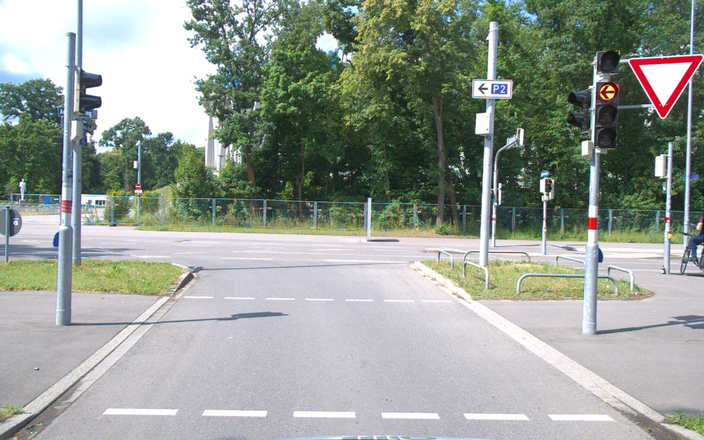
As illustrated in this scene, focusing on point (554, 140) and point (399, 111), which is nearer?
point (399, 111)

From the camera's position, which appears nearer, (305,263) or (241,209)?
(305,263)

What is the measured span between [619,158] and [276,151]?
26.8m

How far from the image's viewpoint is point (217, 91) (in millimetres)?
41544

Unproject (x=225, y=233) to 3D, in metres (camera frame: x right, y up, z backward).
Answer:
(-8.25, -1.00, -36.95)

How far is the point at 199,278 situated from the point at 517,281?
673 cm

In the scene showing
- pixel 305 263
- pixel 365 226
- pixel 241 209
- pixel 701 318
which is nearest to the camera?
pixel 701 318

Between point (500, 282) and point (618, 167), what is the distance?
42172 millimetres

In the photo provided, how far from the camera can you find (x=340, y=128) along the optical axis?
47.0 metres

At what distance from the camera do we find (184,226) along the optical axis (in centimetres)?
4091

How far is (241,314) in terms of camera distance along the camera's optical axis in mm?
8686

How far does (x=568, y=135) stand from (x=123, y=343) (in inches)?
1654

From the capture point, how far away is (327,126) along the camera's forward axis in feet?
138

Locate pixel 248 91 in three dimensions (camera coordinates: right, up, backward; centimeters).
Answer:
(-785, 855, -4241)

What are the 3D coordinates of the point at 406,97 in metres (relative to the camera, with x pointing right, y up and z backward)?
(3.36, 7.77, -40.53)

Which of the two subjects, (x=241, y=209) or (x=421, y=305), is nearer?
(x=421, y=305)

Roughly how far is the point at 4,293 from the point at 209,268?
17.3 feet

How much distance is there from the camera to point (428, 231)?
1592 inches

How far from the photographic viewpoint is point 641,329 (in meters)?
8.00

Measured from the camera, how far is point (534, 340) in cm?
731

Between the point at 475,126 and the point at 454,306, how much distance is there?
42406 millimetres

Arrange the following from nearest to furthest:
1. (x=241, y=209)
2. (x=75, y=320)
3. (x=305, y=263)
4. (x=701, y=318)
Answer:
1. (x=75, y=320)
2. (x=701, y=318)
3. (x=305, y=263)
4. (x=241, y=209)

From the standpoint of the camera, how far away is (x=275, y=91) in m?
40.7
